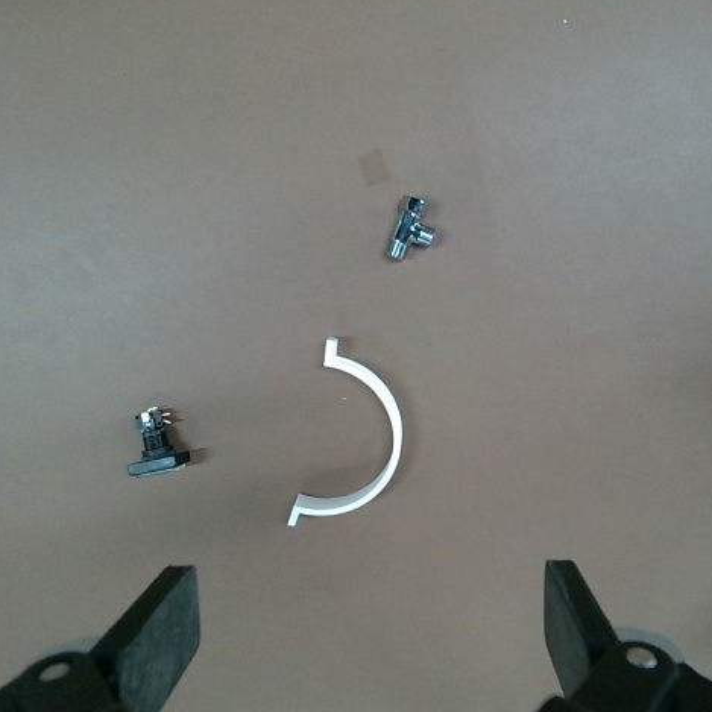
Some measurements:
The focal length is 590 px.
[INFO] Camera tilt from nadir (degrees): 12
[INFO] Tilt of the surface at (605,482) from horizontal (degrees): 0
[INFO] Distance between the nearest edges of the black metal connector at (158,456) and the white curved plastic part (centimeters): 11.3
